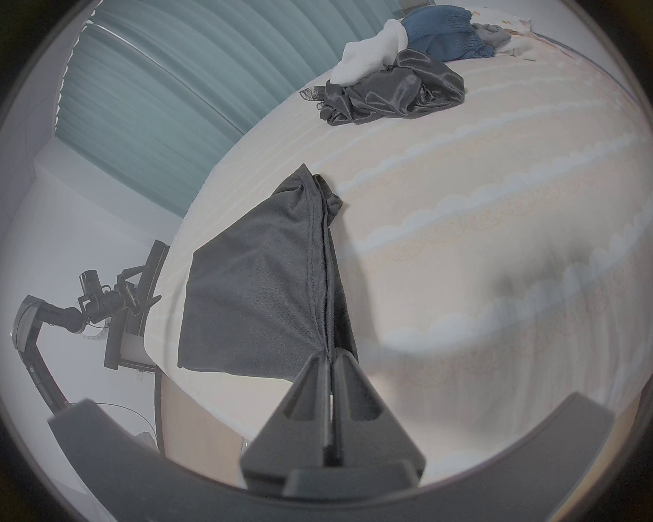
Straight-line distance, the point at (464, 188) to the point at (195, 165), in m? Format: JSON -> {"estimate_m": 2.22}
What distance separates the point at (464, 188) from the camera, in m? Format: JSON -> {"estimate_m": 0.10}
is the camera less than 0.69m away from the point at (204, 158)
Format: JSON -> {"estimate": false}
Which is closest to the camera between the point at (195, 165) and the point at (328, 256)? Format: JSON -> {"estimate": "point at (328, 256)"}
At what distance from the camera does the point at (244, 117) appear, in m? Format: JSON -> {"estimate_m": 1.15}
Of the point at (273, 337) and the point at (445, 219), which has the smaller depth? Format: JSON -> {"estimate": "point at (445, 219)"}
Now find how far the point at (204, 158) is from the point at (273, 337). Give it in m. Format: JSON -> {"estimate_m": 2.07}
